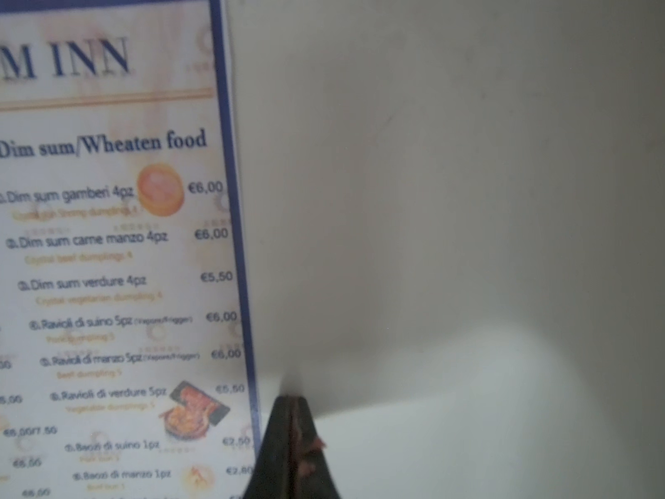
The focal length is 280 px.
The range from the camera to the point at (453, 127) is 7.9 centimeters.
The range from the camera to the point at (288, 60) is 6.9 centimeters.
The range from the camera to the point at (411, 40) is 7.3 centimeters.
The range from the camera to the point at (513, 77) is 7.8 centimeters.
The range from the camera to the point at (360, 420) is 9.2 centimeters.
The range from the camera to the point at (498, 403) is 10.0 centimeters.
